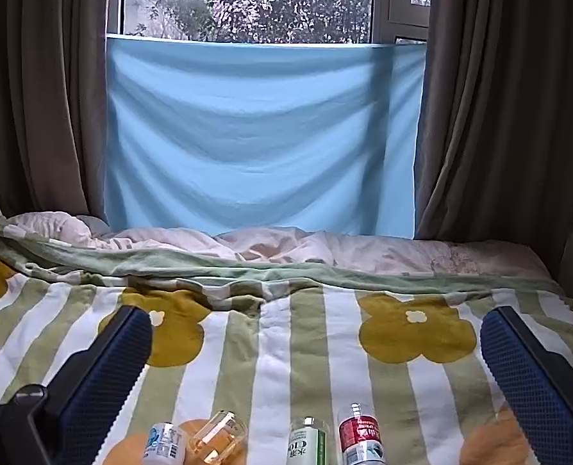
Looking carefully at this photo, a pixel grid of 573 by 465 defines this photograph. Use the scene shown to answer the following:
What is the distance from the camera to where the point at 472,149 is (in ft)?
3.328

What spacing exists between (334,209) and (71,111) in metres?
0.915

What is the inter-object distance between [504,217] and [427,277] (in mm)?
446

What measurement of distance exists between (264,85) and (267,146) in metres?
0.193

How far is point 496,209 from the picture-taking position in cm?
114.0

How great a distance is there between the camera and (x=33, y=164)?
1.049 meters

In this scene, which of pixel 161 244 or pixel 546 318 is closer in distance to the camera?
pixel 546 318

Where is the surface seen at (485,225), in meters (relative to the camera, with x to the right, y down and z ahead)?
(0.640, -0.012, 1.161)

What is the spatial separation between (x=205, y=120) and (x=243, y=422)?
89.2 cm

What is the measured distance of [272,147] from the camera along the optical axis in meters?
1.227

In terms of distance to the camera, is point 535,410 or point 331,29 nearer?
point 535,410

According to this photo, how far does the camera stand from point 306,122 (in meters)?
1.195

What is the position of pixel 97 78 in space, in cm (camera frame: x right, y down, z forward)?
(-57.9, -44.8, 102.8)

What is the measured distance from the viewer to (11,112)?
104.9 cm

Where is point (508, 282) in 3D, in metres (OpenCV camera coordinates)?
(0.581, 0.145, 0.921)

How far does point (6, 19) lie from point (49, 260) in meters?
0.790

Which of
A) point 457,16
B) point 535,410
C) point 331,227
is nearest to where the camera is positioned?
point 535,410

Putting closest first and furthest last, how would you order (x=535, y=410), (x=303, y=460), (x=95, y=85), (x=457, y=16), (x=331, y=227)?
(x=535, y=410) < (x=303, y=460) < (x=457, y=16) < (x=95, y=85) < (x=331, y=227)

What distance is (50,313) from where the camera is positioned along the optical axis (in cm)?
77.2

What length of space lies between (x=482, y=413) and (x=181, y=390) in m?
0.536

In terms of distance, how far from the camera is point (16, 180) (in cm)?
112.8

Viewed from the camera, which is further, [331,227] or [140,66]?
[331,227]

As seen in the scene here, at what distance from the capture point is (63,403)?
0.244 ft
